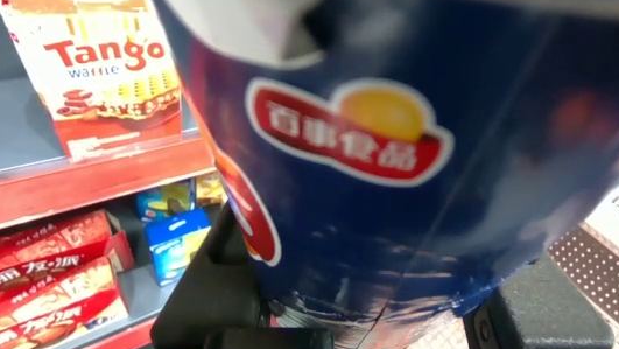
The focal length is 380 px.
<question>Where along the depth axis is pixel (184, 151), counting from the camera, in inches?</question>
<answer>approx. 15 in</answer>
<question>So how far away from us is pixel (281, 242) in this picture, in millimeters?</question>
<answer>approx. 63 mm</answer>
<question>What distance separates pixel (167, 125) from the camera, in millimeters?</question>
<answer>approx. 360 mm</answer>
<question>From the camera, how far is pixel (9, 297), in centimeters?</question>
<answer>approx. 54 cm</answer>
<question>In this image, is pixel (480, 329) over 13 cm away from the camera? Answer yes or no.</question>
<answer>no</answer>
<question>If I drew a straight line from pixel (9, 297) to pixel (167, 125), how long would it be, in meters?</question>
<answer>approx. 0.38 m</answer>
